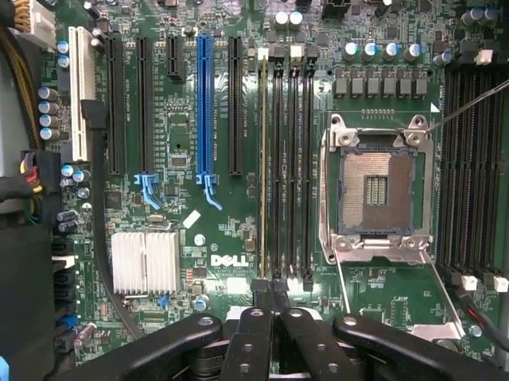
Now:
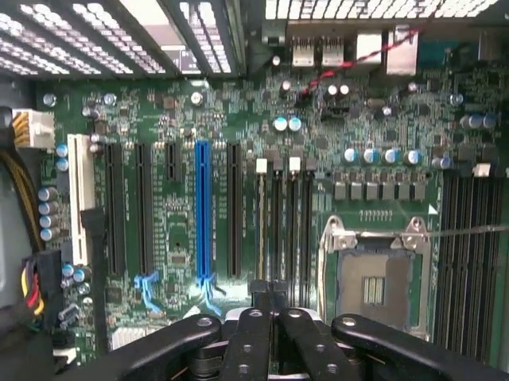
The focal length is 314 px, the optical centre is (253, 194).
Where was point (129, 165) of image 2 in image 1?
[130, 65]
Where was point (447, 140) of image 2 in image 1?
[448, 36]
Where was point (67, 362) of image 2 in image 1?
[66, 267]
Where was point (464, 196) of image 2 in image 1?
[466, 92]
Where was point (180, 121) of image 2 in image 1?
[181, 19]
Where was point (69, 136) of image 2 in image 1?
[70, 28]
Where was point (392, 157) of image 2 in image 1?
[393, 50]
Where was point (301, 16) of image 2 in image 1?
out of view
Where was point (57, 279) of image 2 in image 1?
[56, 179]
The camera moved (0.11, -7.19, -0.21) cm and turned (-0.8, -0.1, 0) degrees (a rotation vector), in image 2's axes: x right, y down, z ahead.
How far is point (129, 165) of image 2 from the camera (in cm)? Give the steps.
Same point in image 1: (130, 65)
Lens distortion: small
Corrected for the turn = (130, 65) rotated by (0.8, 0.1, 0) degrees = (130, 60)
Parallax in y = 60 - 165 = -105 px
Pixels from centre = 60 - 194 = -134 px
Depth = (focal length * move down - pixels from centre * move ahead) / parallax = (314 * (-7.19) - (-134) * (-0.21)) / (-105) = (-2257.66 - 28.14) / (-105) = -2285.8 / (-105) = 21.8 cm
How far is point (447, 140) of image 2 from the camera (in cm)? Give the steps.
Same point in image 1: (448, 36)
Lens distortion: small
Corrected for the turn = (448, 36) rotated by (0.8, 0.1, 0) degrees = (450, 30)
Parallax in y = 30 - 140 = -110 px
Pixels from centre = 30 - 194 = -164 px
Depth = (focal length * move down - pixels from centre * move ahead) / parallax = (314 * (-7.19) - (-164) * (-0.21)) / (-110) = (-2257.66 - 34.44) / (-110) = -2292.1 / (-110) = 20.8 cm
